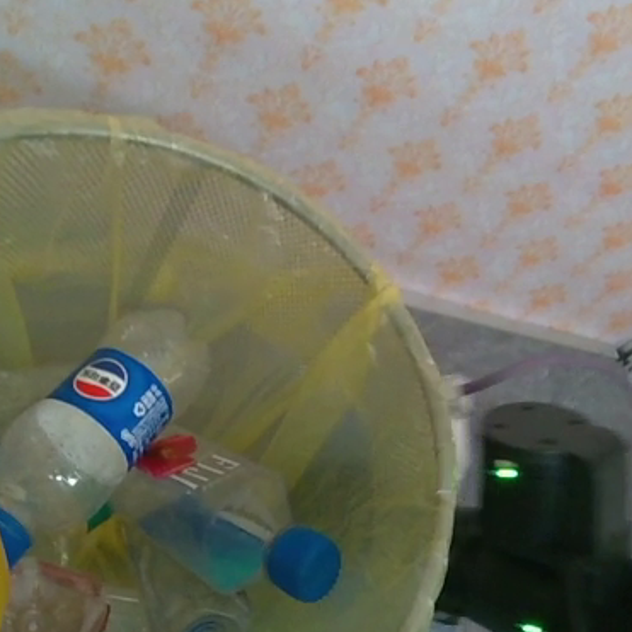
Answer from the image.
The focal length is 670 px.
If the gripper is at the image centre, which way, left or right, must it move in the image to get away from the Pepsi-labelled bottle at column 99, row 406?
right
If the column index for the Pepsi-labelled bottle at column 99, row 406 were accidentally copied from the blue cap at column 304, row 564, would it be too small or too large, with columns numbered left to right?
too large
